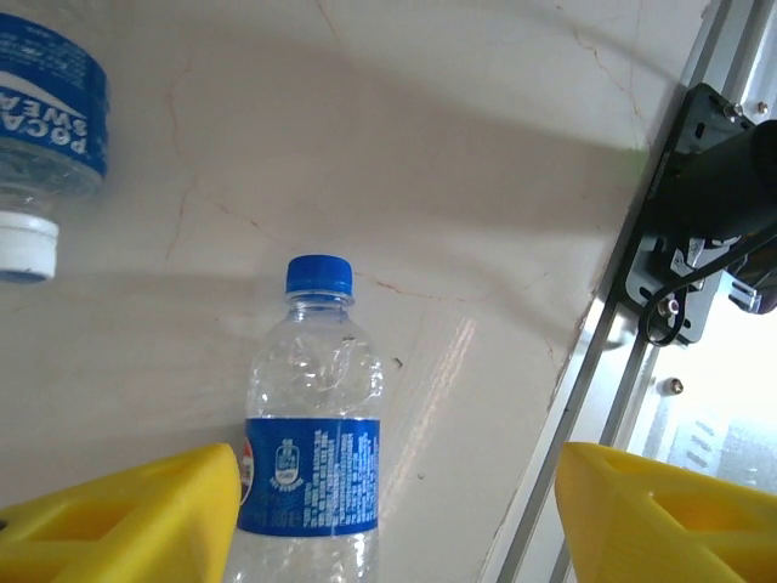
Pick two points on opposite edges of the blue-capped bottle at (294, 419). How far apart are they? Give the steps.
Physical span ~ 5.2 cm
Edges: (246, 418), (378, 421)
Span in the image = sqrt((378 - 246)**2 + (421 - 418)**2) = 132 px
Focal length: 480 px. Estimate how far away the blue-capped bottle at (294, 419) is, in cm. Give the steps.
Distance from the camera = focal length * physical span / span in the image = 480 * 5.2 / 132 = 18.9 cm
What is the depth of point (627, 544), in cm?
6.8
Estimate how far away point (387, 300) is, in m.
0.26
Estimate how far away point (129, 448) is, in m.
0.20
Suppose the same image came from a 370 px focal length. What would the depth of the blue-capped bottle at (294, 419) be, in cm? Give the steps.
Distance from the camera = focal length * physical span / span in the image = 370 * 5.2 / 132 = 14.6 cm
